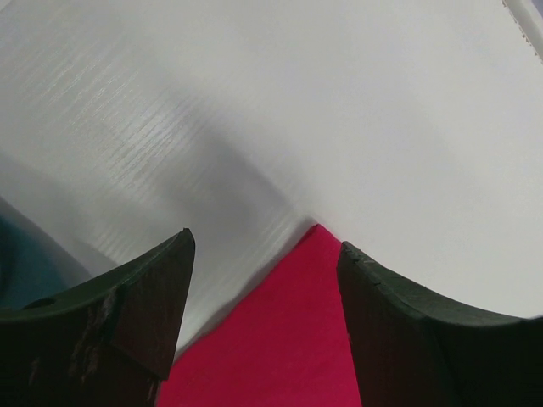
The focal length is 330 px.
camera distance the spot at pixel 398,126 minus the spot at pixel 33,54: 4.5cm
the spot at pixel 215,293 depth estimate: 17.9cm
the spot at pixel 150,92 depth: 16.0cm
the spot at pixel 327,103 z distance from camera: 18.1cm
distance camera to the spot at pixel 88,109: 15.5cm
lens-to-spot at pixel 114,204 distance: 16.2cm
